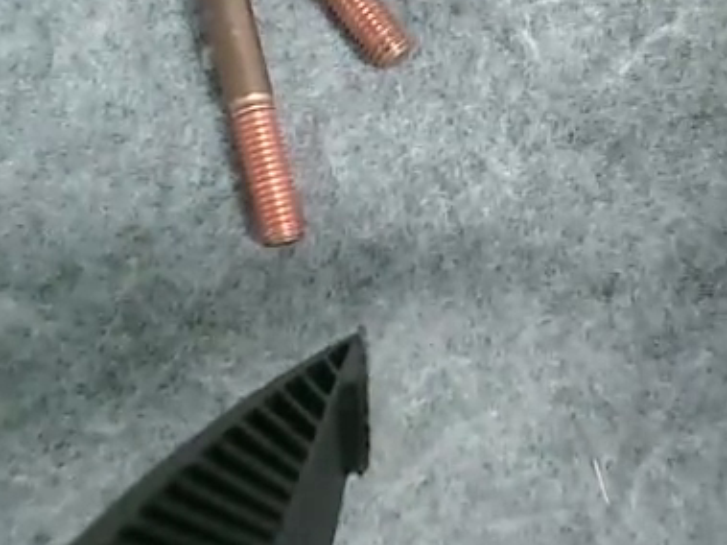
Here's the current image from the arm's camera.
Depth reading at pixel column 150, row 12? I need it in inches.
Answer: 7.3
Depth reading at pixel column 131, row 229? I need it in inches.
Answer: 7.1
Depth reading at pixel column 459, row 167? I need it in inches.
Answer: 7.1
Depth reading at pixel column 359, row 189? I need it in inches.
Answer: 7.1
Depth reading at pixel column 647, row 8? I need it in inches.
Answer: 7.3
